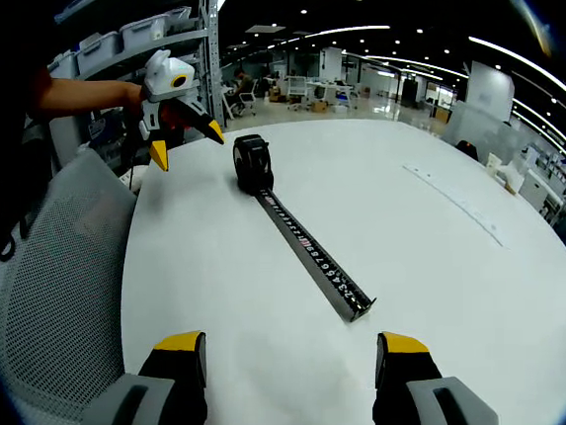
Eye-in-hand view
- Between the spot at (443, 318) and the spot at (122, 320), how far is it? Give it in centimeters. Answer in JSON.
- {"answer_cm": 35.4}
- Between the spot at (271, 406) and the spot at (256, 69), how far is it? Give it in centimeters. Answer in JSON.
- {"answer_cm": 623.0}
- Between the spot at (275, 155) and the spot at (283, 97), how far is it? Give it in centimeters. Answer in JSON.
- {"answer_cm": 506.0}
